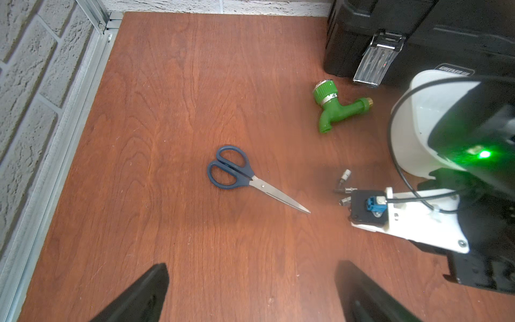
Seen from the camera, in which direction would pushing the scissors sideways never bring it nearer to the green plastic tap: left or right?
left
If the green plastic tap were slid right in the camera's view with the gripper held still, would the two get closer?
no
